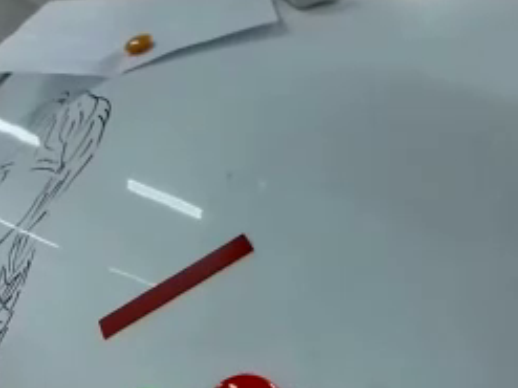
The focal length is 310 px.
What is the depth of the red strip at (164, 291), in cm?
14.4
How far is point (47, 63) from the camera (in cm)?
26.0
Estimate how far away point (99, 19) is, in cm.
31.2
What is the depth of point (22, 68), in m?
0.250
